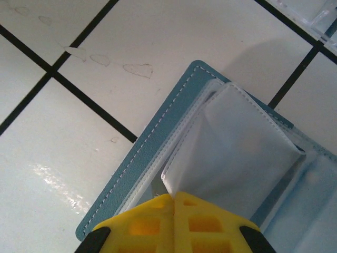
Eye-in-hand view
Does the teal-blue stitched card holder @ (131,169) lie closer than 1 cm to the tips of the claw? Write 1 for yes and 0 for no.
0
